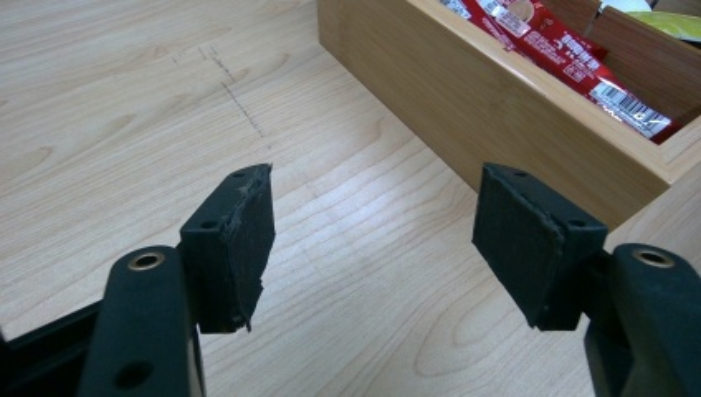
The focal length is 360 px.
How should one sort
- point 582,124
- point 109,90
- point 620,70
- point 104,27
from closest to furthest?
point 582,124, point 620,70, point 109,90, point 104,27

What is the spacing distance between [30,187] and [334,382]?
7.87 inches

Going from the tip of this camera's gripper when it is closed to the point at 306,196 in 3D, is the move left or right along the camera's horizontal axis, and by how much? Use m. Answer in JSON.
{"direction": "left", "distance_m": 0.034}

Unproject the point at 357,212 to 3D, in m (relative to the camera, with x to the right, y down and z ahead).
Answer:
(0.004, 0.007, 0.195)

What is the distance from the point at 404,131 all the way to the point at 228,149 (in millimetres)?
109

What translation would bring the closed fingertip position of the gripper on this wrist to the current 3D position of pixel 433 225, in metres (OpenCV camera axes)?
(0.034, 0.012, 0.079)

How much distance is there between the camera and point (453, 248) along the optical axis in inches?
7.23

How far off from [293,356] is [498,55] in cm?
15.6

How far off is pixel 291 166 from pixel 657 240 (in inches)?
7.96

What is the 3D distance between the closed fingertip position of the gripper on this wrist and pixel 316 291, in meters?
0.077

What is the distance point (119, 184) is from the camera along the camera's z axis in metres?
0.203

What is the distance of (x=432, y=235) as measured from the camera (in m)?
0.187

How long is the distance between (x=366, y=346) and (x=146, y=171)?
159mm

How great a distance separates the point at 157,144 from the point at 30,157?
7.4 centimetres

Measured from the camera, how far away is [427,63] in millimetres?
186

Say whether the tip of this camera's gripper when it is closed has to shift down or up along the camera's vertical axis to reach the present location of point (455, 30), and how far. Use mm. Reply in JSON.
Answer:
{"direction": "up", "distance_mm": 79}

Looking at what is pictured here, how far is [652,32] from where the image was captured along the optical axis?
0.542 feet

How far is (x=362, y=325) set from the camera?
0.162m

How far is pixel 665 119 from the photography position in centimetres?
16.1

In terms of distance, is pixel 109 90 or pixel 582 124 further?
pixel 109 90

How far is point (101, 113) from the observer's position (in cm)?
23.5

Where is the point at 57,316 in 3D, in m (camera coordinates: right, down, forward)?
(-0.134, 0.054, 0.162)

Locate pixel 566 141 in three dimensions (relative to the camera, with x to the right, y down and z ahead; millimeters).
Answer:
(84, -22, 140)

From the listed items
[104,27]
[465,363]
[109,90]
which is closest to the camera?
[465,363]

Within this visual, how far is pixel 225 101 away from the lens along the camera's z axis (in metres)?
0.242

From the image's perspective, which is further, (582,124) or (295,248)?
(295,248)
